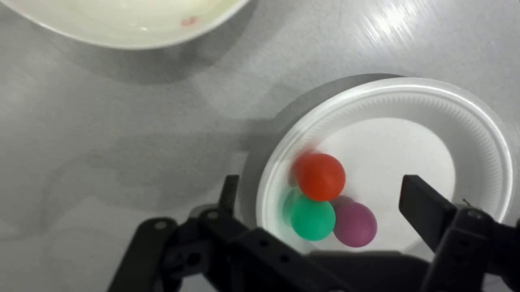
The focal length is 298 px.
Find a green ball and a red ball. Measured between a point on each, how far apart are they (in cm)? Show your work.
Green ball: pixel (312, 218), depth: about 24.7 cm
Red ball: pixel (322, 177), depth: about 22.8 cm
Gap across the image: about 3.6 cm
Depth gap = 24.7 - 22.8 = 1.9 cm
Distance = sqrt(gap across the image^2 + depth gap^2) = sqrt(3.6^2 + 1.9^2) = 4.1 cm
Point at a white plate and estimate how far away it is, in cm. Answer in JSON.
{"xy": [389, 154], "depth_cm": 26.6}
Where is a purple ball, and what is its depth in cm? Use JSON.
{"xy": [355, 225], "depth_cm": 25.1}
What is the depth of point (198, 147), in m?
0.256
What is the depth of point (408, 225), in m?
0.298
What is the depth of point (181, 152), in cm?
25.7
